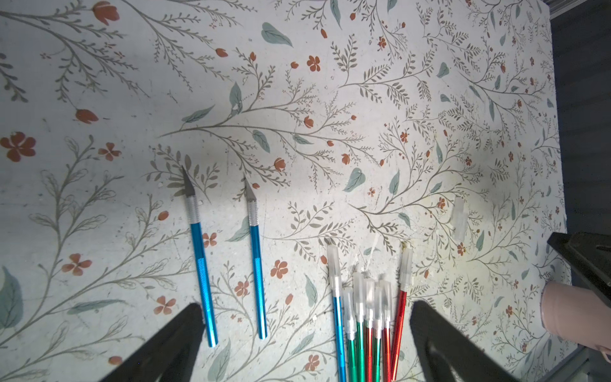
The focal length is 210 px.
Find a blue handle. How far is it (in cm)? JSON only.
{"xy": [196, 228], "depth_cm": 16.9}
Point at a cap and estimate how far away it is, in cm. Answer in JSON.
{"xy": [332, 250], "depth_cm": 22.0}
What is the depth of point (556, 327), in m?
0.39
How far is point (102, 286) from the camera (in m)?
0.15
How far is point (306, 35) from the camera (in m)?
0.23
